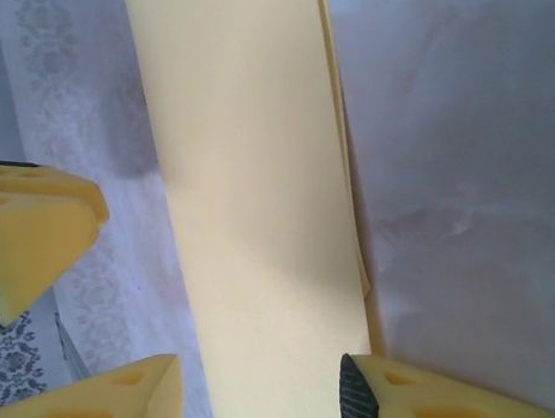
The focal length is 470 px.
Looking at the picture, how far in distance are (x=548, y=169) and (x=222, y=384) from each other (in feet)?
0.48

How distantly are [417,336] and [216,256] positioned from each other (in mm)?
82

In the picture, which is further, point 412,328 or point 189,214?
point 189,214

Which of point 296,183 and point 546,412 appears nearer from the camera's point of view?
point 546,412

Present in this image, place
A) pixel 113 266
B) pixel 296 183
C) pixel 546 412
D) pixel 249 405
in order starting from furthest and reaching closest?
pixel 113 266, pixel 249 405, pixel 296 183, pixel 546 412

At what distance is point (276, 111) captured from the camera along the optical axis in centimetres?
10.9

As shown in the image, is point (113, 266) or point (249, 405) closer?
point (249, 405)

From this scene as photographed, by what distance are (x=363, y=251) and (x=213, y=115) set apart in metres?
0.06

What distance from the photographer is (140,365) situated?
83 millimetres

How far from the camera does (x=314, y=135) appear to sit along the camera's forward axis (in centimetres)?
9.9

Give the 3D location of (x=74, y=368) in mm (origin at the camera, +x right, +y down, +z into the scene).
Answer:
(-268, 210, 617)

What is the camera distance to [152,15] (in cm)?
15.5

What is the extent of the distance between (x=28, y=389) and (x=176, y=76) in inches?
27.96

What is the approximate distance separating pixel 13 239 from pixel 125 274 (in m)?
0.14

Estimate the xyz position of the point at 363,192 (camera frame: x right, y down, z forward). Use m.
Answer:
(0.016, -0.003, 0.091)

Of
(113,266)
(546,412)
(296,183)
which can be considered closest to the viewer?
(546,412)

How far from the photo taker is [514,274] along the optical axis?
69mm

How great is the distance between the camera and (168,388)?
8.5 cm

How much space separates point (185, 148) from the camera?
0.513 feet

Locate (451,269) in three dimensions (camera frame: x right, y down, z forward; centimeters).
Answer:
(2.8, 1.0, 7.8)

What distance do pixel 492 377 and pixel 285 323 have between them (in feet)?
0.20

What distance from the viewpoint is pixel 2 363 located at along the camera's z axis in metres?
0.67

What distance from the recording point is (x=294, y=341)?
125 millimetres
